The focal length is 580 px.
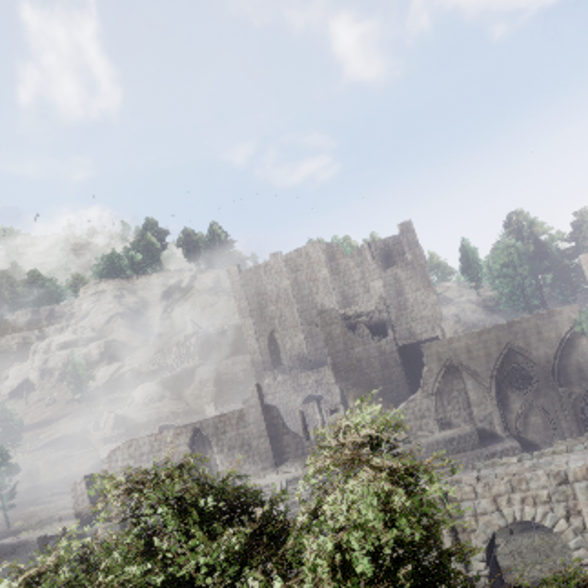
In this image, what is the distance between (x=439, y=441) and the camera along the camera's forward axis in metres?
34.9

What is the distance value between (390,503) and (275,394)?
52562 millimetres

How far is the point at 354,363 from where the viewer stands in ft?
165

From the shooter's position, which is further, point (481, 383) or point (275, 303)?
point (275, 303)

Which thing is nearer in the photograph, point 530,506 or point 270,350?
point 530,506

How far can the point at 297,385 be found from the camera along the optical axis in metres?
56.9

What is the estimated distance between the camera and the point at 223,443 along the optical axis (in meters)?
41.5

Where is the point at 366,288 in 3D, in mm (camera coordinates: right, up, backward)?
(7747, 478, -60244)

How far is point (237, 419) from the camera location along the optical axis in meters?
41.5

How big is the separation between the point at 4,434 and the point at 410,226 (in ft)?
195

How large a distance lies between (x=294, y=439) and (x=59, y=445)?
50.3 meters

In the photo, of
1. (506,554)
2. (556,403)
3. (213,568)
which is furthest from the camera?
(556,403)

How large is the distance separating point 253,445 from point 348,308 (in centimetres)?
1985

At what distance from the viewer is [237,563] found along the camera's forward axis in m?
7.24

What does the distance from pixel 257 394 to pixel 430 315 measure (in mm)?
24155

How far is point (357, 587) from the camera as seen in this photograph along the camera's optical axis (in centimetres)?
551

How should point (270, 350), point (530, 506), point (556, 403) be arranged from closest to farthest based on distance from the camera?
1. point (530, 506)
2. point (556, 403)
3. point (270, 350)

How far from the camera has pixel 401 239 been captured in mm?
64905

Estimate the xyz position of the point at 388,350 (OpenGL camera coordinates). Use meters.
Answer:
(8.29, -4.93, -49.71)

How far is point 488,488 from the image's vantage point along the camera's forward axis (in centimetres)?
1861

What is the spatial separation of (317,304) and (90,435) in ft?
128

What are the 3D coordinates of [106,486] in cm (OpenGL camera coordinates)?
(-258, -270, -821)

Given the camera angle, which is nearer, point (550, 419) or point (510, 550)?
point (510, 550)
